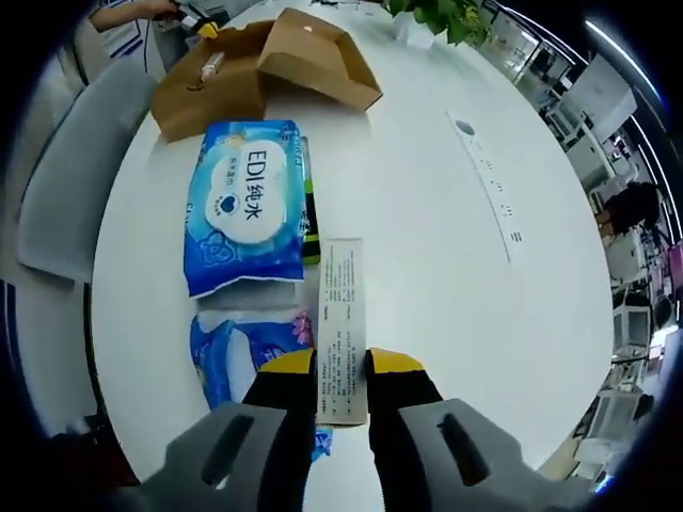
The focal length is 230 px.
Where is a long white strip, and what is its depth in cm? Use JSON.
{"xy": [343, 384], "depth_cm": 9.6}
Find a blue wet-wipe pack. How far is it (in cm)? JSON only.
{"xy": [245, 213], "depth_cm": 17.2}
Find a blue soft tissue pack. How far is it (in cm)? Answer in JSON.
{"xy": [233, 344], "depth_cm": 12.5}
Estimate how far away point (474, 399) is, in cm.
17.9
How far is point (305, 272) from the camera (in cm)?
20.1
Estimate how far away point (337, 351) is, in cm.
10.7
